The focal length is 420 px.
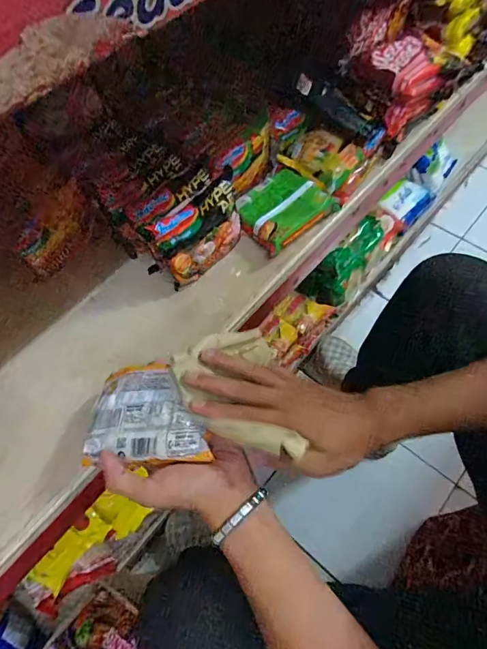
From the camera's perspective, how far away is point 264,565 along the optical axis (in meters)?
0.334

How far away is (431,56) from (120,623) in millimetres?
839

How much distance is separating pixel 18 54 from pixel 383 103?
0.539m

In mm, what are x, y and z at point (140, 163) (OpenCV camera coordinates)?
(-141, -220, 569)

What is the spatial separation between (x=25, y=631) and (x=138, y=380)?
23.43 inches

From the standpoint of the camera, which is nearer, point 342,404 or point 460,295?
point 342,404

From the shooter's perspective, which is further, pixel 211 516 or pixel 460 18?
pixel 460 18

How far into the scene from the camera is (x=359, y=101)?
0.589 m

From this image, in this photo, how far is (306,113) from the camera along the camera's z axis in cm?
58.1

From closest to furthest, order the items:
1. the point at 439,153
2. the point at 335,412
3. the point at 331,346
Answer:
the point at 335,412 < the point at 331,346 < the point at 439,153

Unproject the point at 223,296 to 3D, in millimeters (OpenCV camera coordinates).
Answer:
(-27, -36, 548)

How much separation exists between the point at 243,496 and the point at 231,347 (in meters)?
0.137

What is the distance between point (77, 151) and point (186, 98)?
0.564 feet

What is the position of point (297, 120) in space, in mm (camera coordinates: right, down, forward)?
(77, -289, 588)

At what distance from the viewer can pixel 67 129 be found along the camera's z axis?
0.555 metres

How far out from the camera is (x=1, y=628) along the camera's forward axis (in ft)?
2.190

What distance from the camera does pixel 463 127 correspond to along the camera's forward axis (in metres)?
1.448

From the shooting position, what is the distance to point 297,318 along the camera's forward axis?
905 millimetres

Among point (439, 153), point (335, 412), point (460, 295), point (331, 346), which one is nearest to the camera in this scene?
point (335, 412)

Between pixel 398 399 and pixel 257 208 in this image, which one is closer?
pixel 398 399

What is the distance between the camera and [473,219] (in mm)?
1376

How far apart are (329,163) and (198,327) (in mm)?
295

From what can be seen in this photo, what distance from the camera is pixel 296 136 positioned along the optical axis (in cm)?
60.1
